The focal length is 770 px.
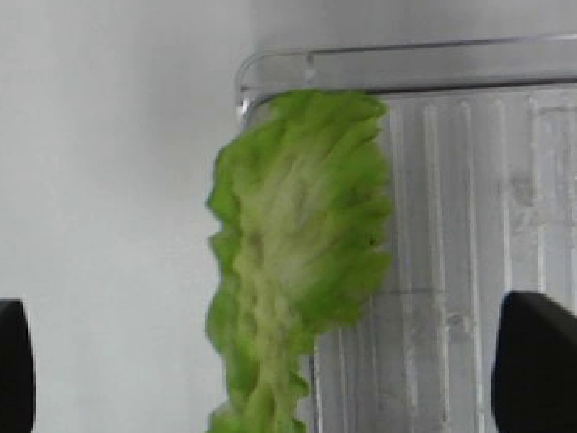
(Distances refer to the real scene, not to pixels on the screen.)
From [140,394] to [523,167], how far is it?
15.1 cm

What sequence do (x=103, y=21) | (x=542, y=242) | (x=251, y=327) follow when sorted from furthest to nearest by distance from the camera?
(x=542, y=242) → (x=103, y=21) → (x=251, y=327)

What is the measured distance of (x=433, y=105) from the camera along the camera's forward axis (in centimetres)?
25.4

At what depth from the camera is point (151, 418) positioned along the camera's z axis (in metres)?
0.272

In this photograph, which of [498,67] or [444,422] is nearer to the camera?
[498,67]

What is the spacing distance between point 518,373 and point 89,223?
6.90 inches

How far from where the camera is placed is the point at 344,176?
236 mm

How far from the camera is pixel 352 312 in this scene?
265mm

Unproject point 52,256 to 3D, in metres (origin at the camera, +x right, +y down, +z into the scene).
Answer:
(-0.080, 0.013, 0.259)

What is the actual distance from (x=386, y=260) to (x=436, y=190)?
0.029m

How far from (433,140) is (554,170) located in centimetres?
4.2

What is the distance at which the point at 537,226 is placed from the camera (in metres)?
0.264

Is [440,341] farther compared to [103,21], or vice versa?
[440,341]

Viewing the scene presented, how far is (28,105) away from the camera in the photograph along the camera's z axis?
0.249m

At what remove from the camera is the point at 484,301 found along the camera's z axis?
26.8cm

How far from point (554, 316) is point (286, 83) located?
6.16 inches

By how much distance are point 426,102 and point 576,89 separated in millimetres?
49

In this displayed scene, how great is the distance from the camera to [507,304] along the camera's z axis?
4.66 inches

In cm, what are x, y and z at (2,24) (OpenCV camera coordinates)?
(-9.3, -6.2, 24.3)

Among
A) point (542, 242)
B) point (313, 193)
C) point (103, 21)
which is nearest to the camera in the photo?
point (313, 193)

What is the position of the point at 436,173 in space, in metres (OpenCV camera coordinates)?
(0.049, -0.014, 0.259)

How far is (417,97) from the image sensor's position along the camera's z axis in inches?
9.97

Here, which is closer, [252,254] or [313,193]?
[252,254]
